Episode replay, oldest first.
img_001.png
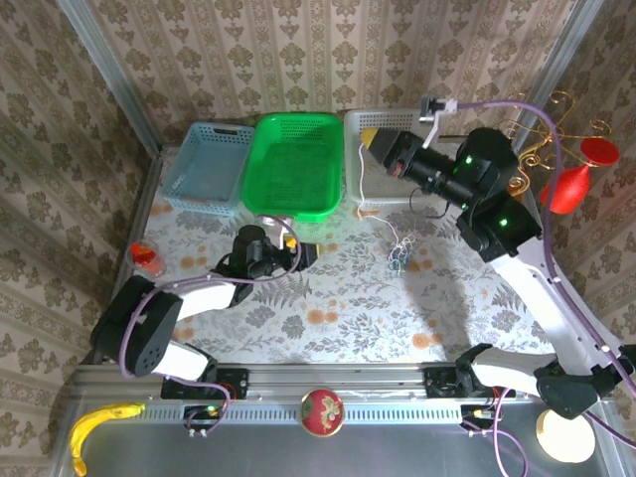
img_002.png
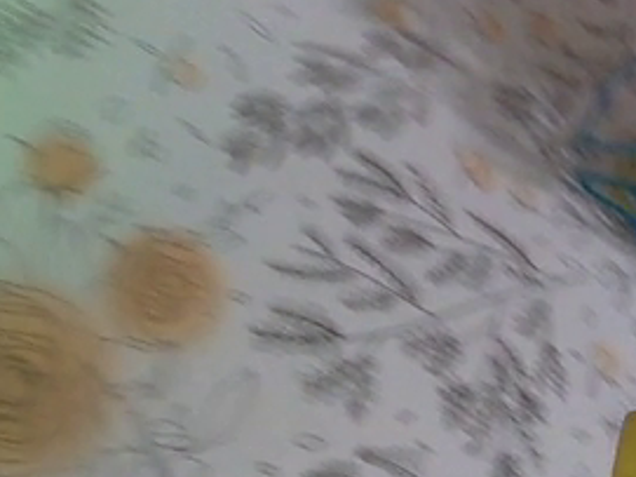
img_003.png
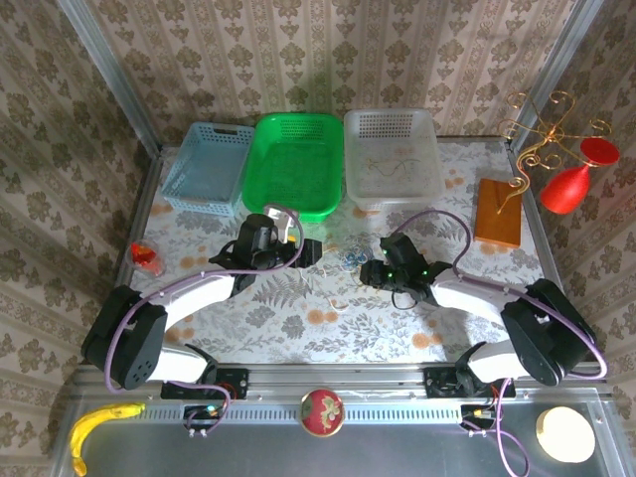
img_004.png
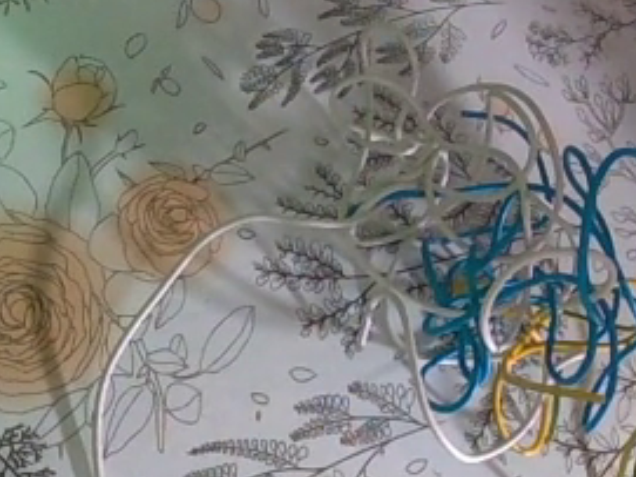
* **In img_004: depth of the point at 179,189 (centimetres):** 23
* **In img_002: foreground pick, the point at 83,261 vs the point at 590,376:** point at 83,261
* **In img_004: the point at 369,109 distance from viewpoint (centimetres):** 26
